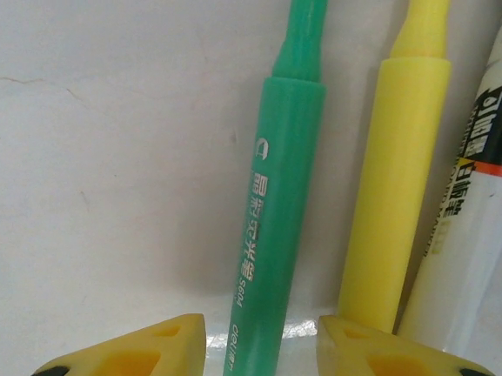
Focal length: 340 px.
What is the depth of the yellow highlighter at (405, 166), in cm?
7.2
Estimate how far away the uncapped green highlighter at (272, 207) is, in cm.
8.2
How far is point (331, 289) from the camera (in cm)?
9.9
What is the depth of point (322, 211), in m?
0.09
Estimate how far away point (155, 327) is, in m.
0.08
